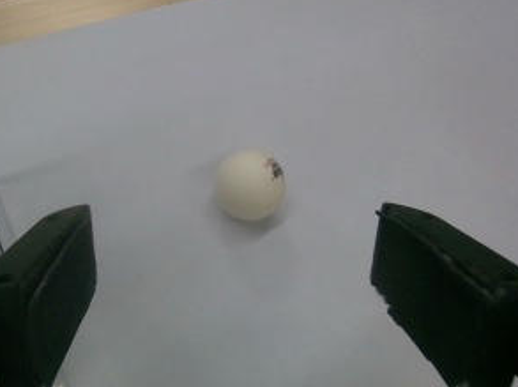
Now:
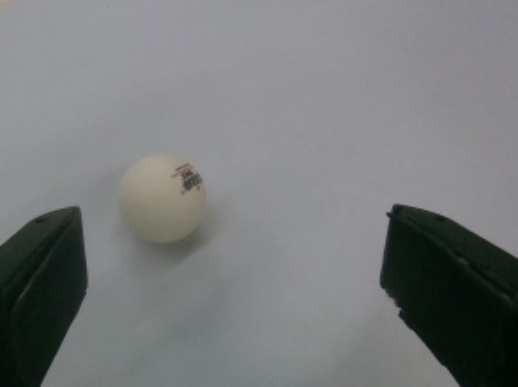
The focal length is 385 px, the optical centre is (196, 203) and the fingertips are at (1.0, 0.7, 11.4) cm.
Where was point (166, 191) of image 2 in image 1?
[259, 177]
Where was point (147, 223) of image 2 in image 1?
[237, 203]
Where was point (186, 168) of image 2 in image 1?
[273, 161]
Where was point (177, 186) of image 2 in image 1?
[268, 173]
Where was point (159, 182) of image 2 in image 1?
[254, 170]
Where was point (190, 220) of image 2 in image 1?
[272, 202]
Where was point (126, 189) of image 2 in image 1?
[222, 175]
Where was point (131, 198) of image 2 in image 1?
[226, 182]
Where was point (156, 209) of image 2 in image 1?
[251, 190]
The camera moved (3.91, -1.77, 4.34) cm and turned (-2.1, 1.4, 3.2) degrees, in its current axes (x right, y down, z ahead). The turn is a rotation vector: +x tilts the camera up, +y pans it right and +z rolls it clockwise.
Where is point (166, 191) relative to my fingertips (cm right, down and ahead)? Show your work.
Match in image 1: (259, 177)
Lens distortion: small
With the camera's turn undone = (259, 177) rotated by (2.1, -1.4, -3.2) degrees = (248, 160)
Disparity in x = 248 - 166 = 82 px
Pixels from centre = 248 - 196 = 52 px
Depth = (focal length · move right - pixels from centre · move ahead) / disparity = (385 · 3.91 - 52 · 4.34) / 82 = (1505.35 - 225.68) / 82 = 1279.67 / 82 = 15.6 cm
Right of the camera = (x - centre x) · depth / focal length = (166 - 196) · 15.6 / 385 = -1.2 cm
Down from the camera = (y - centre y) · depth / focal length = (191 - 203) · 15.6 / 385 = -0.5 cm
From the fingertips = (right, down, depth) - fingertips = (-1.2, -0.5, 15.6) - (1.0, 0.7, 11.4) = (-2.2, -1.2, 4.2) cm
Would closing now pinch that exact spot? no
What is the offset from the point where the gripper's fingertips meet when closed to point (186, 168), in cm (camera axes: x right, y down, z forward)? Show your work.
Match in image 1: (273, 161)
Lens distortion: small
With the camera's turn undone = (273, 161) rotated by (2.1, -1.4, -3.2) degrees = (261, 143)
Disparity in x = 261 - 186 = 75 px
Pixels from centre = 261 - 196 = 65 px
Depth = (focal length · move right - pixels from centre · move ahead) / disparity = (385 · 3.91 - 65 · 4.34) / 75 = (1505.35 - 282.1) / 75 = 1223.25 / 75 = 16.3 cm
Right of the camera = (x - centre x) · depth / focal length = (186 - 196) · 16.3 / 385 = -0.4 cm
Down from the camera = (y - centre y) · depth / focal length = (168 - 203) · 16.3 / 385 = -1.5 cm
From the fingertips = (right, down, depth) - fingertips = (-0.4, -1.5, 16.3) - (1.0, 0.7, 11.4) = (-1.4, -2.2, 4.9) cm
Would closing now pinch that exact spot? no
